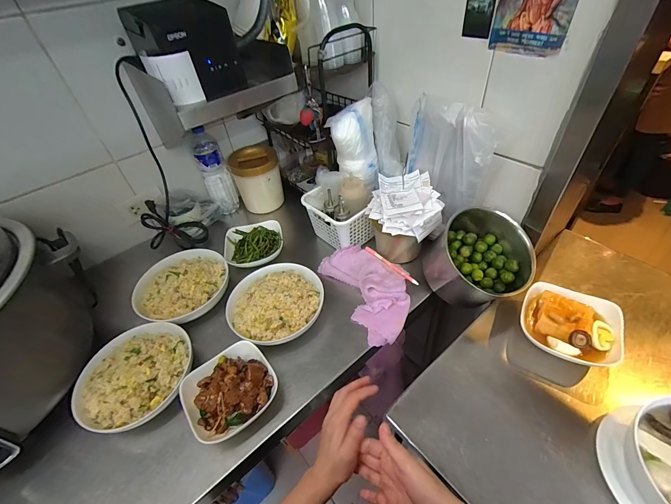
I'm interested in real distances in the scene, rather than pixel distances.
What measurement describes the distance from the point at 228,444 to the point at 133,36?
0.752 metres

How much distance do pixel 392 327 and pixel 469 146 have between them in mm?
386

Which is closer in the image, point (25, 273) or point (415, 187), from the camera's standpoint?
point (25, 273)

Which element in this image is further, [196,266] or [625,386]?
[196,266]

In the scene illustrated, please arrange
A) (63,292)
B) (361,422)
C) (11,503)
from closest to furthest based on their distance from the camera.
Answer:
(361,422) → (11,503) → (63,292)

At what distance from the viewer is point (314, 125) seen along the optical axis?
733 millimetres

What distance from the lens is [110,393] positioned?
53.5 cm

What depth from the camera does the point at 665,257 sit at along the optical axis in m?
1.878

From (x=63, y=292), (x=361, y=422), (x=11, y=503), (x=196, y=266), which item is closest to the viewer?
(x=361, y=422)

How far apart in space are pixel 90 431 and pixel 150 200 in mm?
558

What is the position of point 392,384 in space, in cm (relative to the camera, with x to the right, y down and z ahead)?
(14.3, 33.3, 79.8)

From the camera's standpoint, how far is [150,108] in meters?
0.764

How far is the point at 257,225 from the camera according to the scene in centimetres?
88.6

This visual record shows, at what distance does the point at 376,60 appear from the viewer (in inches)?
29.57

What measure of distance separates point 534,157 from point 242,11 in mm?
708

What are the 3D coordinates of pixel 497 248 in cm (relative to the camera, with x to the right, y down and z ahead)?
(36.0, -0.7, 70.0)

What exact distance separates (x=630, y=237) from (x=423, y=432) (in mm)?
2350

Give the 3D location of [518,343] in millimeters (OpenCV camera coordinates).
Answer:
(341, 171, 590)

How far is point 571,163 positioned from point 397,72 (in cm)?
43.5

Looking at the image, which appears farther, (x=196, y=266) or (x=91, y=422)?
(x=196, y=266)

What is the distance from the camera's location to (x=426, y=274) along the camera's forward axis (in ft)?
2.318

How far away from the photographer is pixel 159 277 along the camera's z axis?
0.723m

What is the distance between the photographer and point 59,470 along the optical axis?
50.3cm
